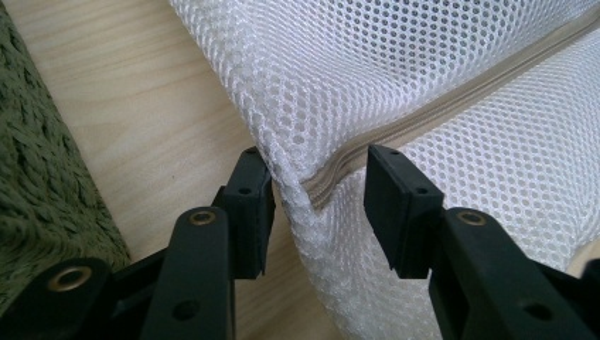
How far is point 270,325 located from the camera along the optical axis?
119mm

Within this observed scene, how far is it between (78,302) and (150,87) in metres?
0.119

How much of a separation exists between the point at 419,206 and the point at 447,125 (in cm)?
9.1

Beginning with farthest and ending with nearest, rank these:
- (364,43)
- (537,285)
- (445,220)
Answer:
(364,43) > (445,220) > (537,285)

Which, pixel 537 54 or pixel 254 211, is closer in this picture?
pixel 254 211

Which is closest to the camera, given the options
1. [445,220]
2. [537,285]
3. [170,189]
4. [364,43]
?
[537,285]

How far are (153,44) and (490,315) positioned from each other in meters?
0.173

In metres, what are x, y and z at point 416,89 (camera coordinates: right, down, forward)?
(0.058, -0.040, 0.152)

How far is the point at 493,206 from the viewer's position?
13.2 cm

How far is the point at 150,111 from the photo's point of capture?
142mm

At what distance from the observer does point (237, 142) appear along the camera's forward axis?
0.473 ft

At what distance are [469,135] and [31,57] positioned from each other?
0.210 m

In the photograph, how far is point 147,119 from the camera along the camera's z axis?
0.460 feet

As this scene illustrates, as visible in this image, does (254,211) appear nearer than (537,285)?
No

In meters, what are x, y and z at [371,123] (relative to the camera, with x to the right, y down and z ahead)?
(0.032, -0.021, 0.138)

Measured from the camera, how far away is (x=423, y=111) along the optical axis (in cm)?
15.1

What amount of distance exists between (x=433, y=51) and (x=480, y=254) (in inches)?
5.25

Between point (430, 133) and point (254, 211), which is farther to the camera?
point (430, 133)

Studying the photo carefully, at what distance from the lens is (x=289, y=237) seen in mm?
133

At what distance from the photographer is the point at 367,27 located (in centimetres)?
16.8

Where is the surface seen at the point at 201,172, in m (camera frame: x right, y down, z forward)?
(-0.044, 0.001, 0.136)

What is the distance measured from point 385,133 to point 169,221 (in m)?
0.101

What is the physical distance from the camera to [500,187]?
0.451ft
